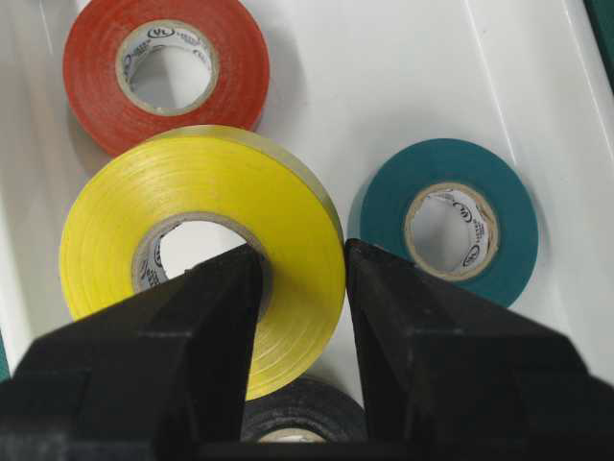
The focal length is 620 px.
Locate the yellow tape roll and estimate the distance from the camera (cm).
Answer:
(202, 216), 13.8 cm

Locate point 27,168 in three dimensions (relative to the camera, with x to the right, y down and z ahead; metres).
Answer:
(-0.096, -0.025, 0.217)

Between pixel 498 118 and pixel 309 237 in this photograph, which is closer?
pixel 309 237

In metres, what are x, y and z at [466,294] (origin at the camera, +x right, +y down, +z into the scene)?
(0.028, 0.009, 0.108)

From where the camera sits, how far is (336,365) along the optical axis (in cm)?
24.3

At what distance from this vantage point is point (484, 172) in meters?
0.24

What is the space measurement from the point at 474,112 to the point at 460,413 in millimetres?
208

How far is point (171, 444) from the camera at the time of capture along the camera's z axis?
0.281 ft

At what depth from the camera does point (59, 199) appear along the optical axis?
233 millimetres

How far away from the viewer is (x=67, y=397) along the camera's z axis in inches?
3.10

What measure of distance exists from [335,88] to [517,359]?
193mm

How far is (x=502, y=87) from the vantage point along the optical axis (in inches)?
10.24

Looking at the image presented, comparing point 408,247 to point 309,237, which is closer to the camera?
point 309,237

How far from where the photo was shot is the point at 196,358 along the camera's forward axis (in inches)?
3.72

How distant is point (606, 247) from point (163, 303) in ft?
0.63

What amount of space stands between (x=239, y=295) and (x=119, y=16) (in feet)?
0.49

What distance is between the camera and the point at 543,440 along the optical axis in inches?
3.05

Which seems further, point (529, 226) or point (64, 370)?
point (529, 226)
